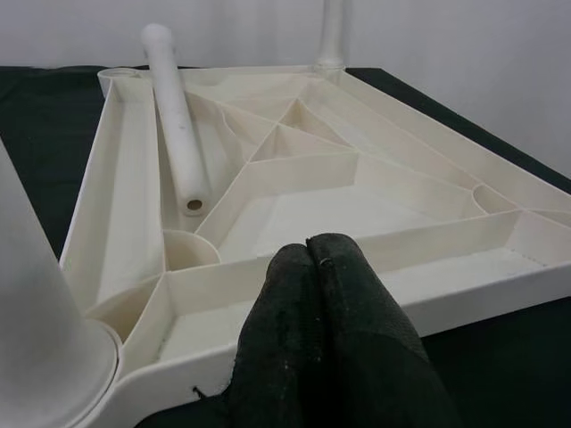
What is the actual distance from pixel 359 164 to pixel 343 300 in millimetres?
249

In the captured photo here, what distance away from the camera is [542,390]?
0.177m

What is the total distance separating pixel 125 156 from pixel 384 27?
0.626 metres

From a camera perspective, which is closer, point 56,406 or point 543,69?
point 56,406

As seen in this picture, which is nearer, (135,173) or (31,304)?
(31,304)

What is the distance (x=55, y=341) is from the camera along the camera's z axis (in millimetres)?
111

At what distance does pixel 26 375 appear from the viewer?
0.347 ft

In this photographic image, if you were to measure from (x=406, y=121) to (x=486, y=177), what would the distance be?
0.111 metres

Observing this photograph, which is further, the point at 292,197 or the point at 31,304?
the point at 292,197

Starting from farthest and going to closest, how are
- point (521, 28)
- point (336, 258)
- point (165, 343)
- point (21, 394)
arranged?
point (521, 28)
point (165, 343)
point (21, 394)
point (336, 258)

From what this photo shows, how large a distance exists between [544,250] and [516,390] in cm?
9.8

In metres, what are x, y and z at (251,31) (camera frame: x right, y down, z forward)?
(-0.070, -0.338, 0.677)

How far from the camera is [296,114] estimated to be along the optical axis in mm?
419

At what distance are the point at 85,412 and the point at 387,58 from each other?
0.805m

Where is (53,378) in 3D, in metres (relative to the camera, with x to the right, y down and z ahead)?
(-0.072, 0.051, 0.111)

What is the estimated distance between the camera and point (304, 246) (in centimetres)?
9.6

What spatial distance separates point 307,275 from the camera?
75 mm

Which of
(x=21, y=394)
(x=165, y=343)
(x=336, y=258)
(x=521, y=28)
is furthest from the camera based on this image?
(x=521, y=28)

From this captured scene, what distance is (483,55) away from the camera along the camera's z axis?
0.811 m

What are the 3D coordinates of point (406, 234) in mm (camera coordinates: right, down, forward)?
(69, 13, 213)

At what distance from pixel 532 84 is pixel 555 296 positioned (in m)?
0.864

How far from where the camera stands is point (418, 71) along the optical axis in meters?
0.799

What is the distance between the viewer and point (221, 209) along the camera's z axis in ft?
0.785
